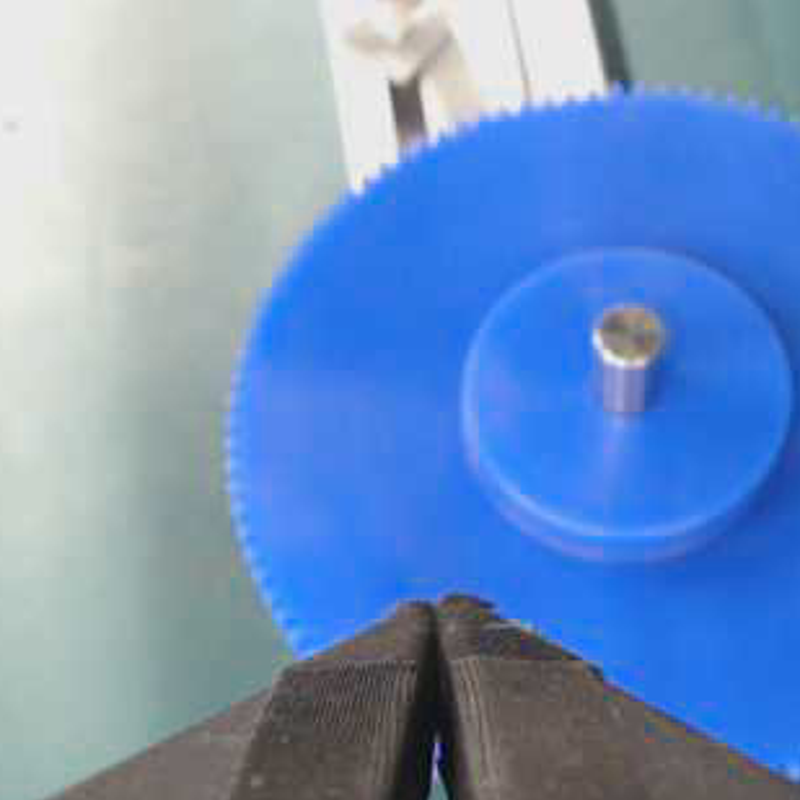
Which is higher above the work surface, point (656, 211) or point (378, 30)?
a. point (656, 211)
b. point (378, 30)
a
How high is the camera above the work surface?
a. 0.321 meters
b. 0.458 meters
a
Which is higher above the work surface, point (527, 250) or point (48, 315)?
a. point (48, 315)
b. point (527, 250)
b
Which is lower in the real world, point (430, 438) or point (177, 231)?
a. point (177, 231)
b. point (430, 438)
a
